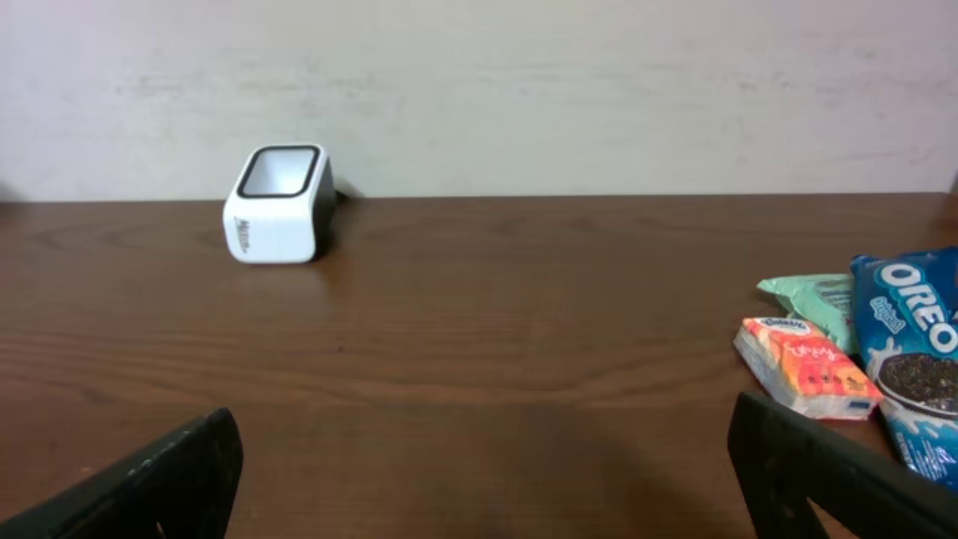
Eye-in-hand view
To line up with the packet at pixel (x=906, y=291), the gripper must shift right.
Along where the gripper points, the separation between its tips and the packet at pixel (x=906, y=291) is 0.226 m.
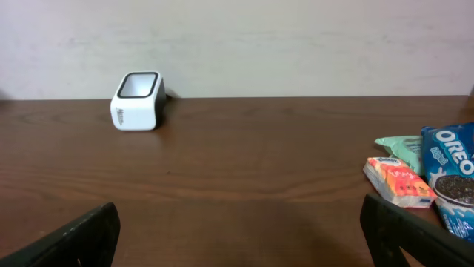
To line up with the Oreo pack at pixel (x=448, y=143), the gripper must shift right.
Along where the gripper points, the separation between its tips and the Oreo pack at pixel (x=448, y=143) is 0.227 m.
